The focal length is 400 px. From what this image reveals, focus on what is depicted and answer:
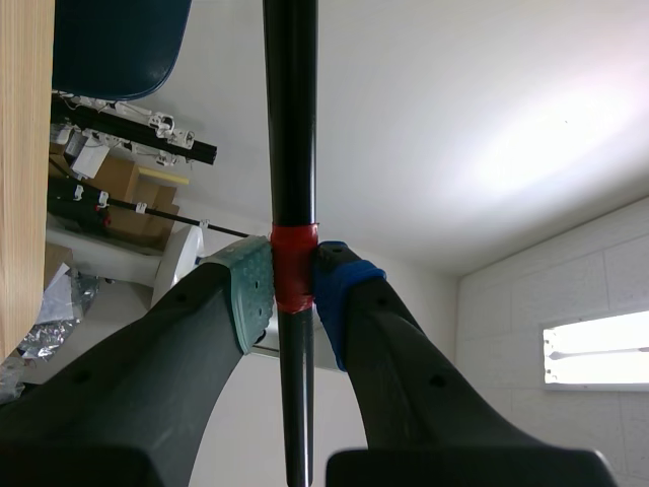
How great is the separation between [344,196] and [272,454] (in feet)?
4.99

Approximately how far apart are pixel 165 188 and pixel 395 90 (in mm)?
1546

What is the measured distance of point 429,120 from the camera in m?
1.52

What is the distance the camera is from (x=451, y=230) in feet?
7.57

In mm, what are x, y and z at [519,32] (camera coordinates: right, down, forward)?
(548, -604, 1135)

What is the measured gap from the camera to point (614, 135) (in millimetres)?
1426

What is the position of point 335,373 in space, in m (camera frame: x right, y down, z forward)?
(0.029, 0.861, 2.575)

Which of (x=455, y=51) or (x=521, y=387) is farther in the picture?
(x=521, y=387)

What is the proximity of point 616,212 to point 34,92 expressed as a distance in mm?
2169

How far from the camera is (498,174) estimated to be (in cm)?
174.7

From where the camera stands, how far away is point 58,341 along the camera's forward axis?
1786 millimetres

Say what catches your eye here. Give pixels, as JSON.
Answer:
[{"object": "rod", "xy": [288, 132]}]

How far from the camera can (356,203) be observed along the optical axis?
2.20m

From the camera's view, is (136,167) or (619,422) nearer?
(619,422)

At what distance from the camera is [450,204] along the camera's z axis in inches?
80.59

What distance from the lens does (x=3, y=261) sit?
15.44 inches

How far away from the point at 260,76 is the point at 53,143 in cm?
109.5

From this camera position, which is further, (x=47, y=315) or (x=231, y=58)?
(x=47, y=315)
